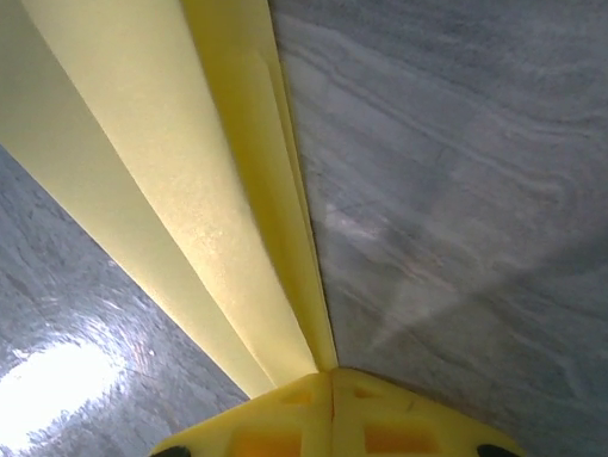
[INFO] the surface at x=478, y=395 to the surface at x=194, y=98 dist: 7.1 cm
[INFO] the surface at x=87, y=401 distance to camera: 15.8 cm
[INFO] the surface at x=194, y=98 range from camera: 8.1 cm
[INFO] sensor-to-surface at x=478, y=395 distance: 7.9 cm
